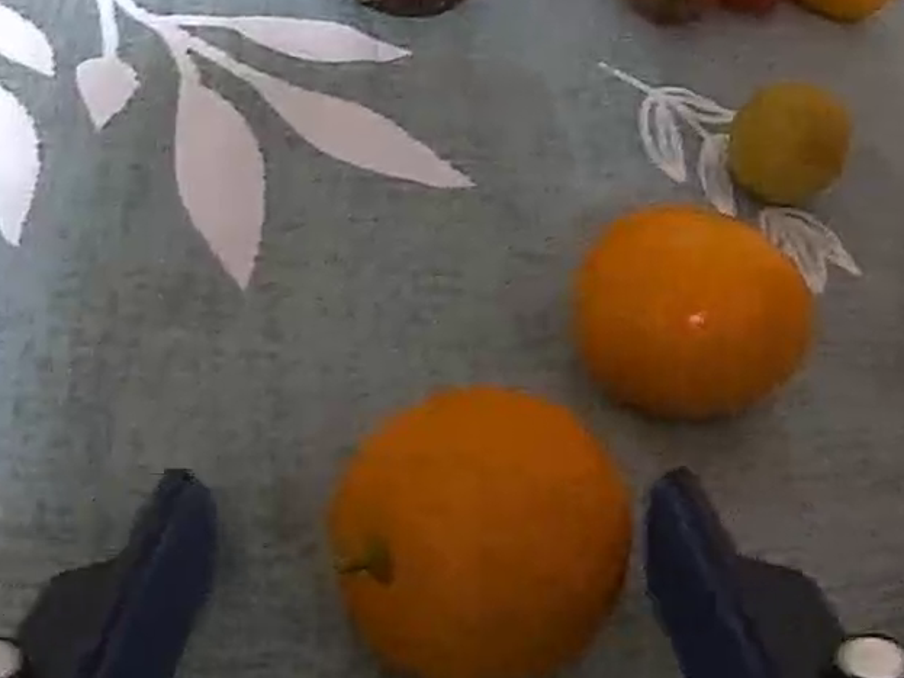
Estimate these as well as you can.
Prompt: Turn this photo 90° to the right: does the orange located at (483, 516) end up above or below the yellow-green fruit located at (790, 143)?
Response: Above

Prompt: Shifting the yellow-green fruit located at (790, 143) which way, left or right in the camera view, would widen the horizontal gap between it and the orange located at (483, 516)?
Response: Right

